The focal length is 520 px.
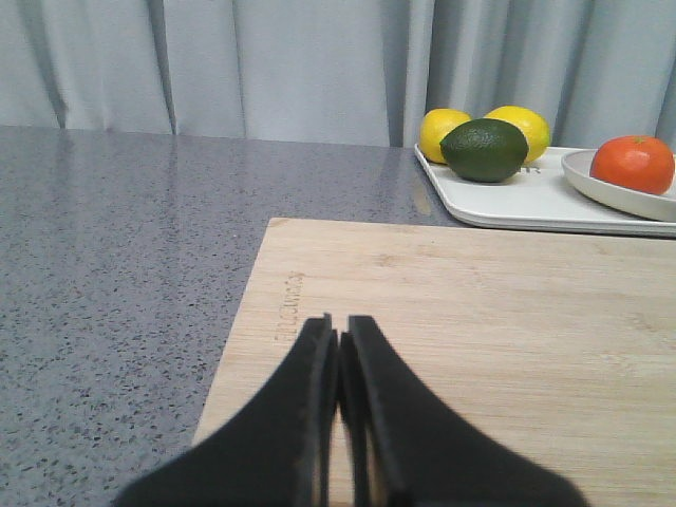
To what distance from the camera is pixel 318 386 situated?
88mm

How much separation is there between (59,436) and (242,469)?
0.583 ft

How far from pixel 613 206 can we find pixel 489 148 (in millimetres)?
123

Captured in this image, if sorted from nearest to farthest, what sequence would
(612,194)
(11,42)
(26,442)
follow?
(26,442) < (612,194) < (11,42)

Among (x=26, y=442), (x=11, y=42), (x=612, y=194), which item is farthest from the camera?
(x=11, y=42)

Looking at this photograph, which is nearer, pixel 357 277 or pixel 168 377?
pixel 168 377

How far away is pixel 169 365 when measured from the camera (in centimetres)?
24.6

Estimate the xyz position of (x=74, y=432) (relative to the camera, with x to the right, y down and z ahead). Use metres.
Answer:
(-0.104, 0.080, 0.206)

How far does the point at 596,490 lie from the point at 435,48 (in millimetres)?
595

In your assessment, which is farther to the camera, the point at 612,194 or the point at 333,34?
the point at 333,34

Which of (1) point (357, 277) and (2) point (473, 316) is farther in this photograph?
(1) point (357, 277)

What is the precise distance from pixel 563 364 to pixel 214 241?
0.245 m

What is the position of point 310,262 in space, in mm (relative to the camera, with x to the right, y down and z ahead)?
(-18, 20, 322)

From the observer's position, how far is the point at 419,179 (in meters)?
0.559

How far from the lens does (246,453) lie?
6.7 cm

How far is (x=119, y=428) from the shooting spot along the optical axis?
0.209 metres

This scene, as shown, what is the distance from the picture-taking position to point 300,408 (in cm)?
7.9

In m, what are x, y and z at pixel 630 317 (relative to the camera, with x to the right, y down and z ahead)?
(0.159, 0.048, 0.285)

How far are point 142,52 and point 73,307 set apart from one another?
0.439 metres

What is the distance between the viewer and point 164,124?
0.674 meters

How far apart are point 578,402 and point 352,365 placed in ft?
0.520

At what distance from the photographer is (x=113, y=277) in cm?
32.2

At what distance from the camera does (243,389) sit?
0.698 feet
